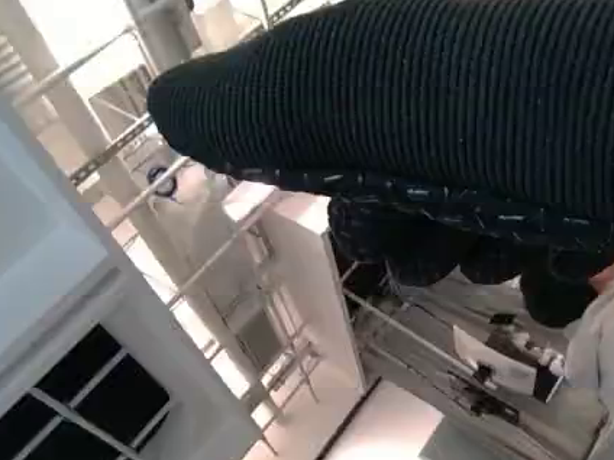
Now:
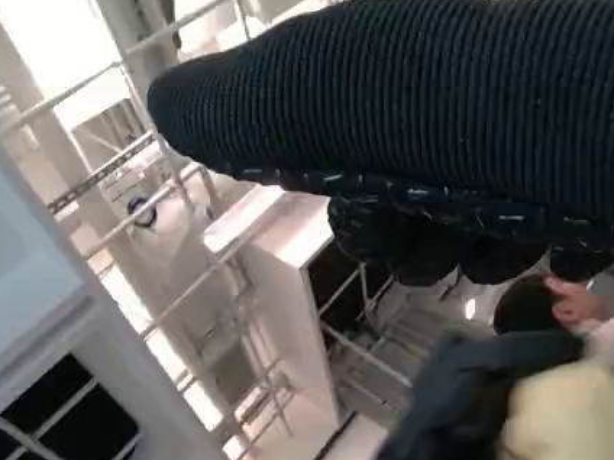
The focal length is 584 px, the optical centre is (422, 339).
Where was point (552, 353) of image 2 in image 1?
moved
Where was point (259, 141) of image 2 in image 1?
on the gripper
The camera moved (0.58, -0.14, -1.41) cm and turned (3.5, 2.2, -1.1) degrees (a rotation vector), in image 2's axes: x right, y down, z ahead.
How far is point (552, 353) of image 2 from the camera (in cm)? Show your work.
Match in image 1: it moved, so can't triangulate
Estimated depth ≈ 22.0 cm
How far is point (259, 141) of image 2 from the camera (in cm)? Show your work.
Match in image 1: it moves with the camera, so can't triangulate
Estimated depth ≈ 8.3 cm
